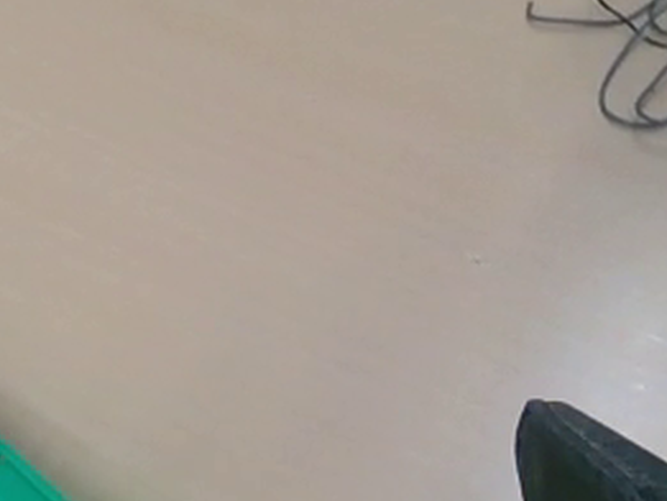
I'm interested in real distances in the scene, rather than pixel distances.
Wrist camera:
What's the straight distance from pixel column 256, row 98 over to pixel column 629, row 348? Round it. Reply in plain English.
It's about 0.20 m.

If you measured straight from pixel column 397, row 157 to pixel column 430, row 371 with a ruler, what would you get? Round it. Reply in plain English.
Around 0.10 m.

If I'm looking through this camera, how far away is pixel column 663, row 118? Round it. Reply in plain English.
Pixel column 663, row 118 sits about 0.41 m away.

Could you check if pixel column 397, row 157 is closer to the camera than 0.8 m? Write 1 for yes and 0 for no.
1

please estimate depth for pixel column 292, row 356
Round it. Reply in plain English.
Estimated at 0.39 m.

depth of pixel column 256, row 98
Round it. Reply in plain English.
I'd say 0.46 m.

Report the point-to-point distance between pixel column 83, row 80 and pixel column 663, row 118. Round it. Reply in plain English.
I'd say 0.26 m.

